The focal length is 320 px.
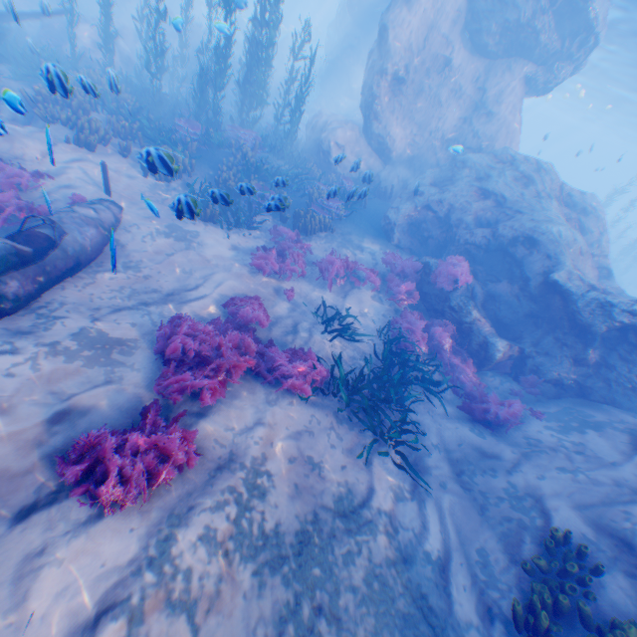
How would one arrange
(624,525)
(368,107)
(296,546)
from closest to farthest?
(296,546), (624,525), (368,107)

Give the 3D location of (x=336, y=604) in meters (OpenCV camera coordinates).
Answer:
(0.25, 3.83, 4.26)

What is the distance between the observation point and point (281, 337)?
325 inches

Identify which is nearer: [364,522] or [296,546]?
[296,546]

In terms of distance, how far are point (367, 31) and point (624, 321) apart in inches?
1231

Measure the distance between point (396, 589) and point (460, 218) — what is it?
40.6 feet

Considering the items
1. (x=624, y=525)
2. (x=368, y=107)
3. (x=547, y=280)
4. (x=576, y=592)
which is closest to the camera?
(x=576, y=592)

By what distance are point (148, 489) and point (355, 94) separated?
109 ft

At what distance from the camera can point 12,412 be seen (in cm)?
407

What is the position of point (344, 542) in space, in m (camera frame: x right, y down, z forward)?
(0.42, 3.53, 5.01)

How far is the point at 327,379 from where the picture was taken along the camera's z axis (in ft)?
24.8

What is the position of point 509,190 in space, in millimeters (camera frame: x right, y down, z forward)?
(7943, -5330, 13273)

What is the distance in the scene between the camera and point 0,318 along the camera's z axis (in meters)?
5.33

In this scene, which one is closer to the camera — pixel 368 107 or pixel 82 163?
pixel 82 163

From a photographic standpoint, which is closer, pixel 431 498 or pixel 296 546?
pixel 296 546

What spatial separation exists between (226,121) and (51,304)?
52.0 feet

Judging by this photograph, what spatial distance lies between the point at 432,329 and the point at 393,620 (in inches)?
278

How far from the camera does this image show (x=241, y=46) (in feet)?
114

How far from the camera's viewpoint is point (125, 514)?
376cm

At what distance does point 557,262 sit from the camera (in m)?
10.2

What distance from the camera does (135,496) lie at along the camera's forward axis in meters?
3.73

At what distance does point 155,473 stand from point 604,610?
6.88 metres

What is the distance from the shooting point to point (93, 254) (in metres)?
7.66
